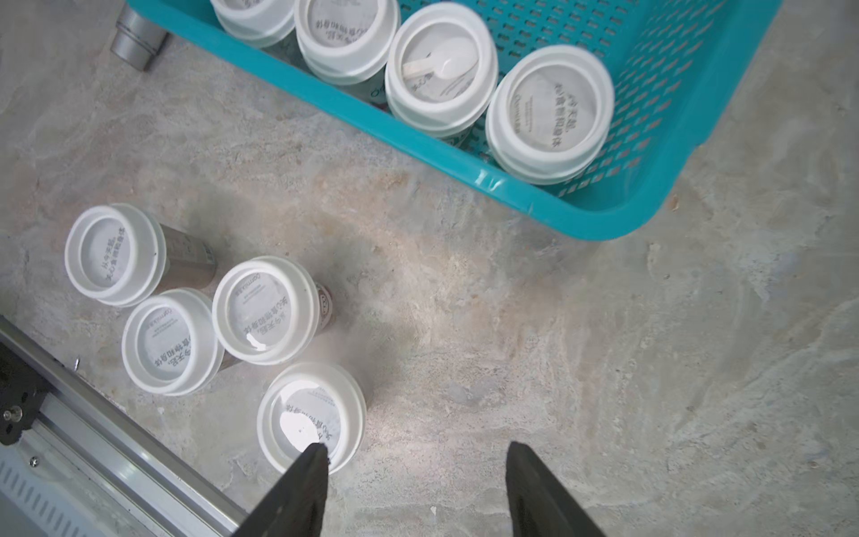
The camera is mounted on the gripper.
**Question:** To centre the teal basket near (675, 49) in a zoomed-in view, which direction should the view window pan, right or left?
**Answer:** right

**Question:** Suppose a robot must pull the teal basket near (675, 49), not push it, so it lines up with the image centre. Which side of the teal basket near (675, 49) should the gripper hold, left or right?
**Answer:** left

